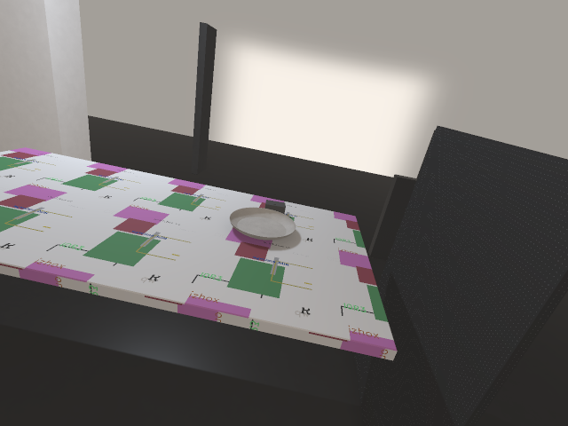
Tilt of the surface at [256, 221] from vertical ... 90 degrees
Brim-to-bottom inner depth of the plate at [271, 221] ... 24 mm
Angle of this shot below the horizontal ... 23 degrees
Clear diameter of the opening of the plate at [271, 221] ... 210 mm
